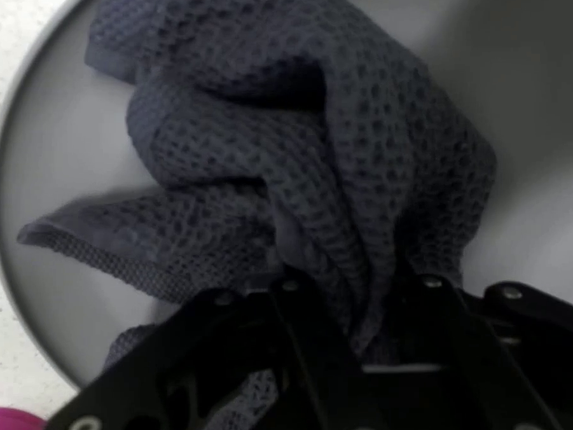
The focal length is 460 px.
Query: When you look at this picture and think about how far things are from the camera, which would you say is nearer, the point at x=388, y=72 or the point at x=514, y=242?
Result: The point at x=388, y=72.
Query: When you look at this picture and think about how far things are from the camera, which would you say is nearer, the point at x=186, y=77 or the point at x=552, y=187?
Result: The point at x=186, y=77.
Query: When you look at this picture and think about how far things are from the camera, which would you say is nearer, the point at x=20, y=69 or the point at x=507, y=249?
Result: The point at x=20, y=69.
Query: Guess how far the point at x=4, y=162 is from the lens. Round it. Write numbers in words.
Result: Sixteen centimetres.
